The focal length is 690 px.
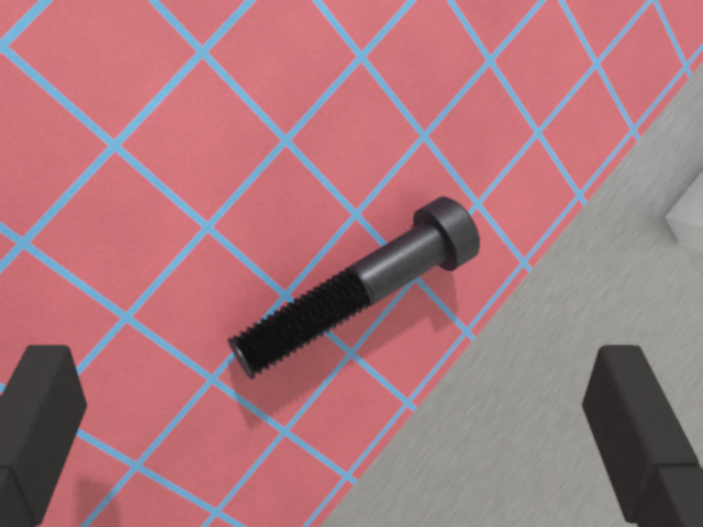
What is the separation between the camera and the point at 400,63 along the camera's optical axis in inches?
6.79

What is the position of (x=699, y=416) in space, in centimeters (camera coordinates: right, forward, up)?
(86.8, 172.6, -38.3)

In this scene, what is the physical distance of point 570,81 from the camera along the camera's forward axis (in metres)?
0.200

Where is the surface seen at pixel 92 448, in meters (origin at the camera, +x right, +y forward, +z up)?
(-0.061, 0.163, -0.044)

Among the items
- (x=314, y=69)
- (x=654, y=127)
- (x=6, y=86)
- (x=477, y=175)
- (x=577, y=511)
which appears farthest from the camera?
(x=577, y=511)

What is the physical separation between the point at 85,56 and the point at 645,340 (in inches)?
62.44

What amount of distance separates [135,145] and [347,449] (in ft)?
0.341

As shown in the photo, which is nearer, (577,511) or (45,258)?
(45,258)

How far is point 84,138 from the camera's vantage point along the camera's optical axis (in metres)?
0.143

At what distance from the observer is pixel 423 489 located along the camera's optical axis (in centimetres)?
134.7

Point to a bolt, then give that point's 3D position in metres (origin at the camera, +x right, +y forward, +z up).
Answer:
[361, 284], at (0.003, 0.169, -0.005)

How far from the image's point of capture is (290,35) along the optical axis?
0.158m

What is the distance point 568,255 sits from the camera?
1354mm

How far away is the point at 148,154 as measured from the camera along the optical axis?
150 millimetres

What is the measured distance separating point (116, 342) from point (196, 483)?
1.81 inches

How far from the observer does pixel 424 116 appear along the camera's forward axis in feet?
0.591

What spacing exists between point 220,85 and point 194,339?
60mm

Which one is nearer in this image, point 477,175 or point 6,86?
point 6,86
